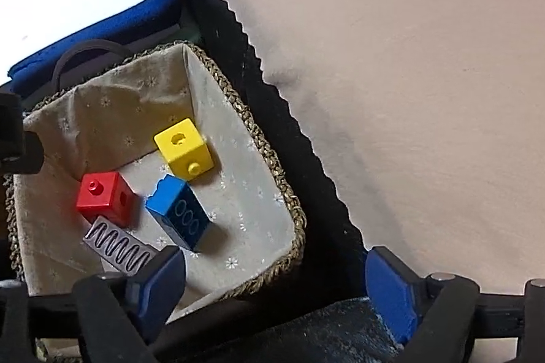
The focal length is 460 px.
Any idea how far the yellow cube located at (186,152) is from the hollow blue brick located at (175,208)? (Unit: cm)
6.7 centimetres
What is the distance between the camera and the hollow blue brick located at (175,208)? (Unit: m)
0.312 metres
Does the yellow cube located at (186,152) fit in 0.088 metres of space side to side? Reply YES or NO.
YES
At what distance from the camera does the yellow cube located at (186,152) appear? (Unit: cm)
36.7 centimetres
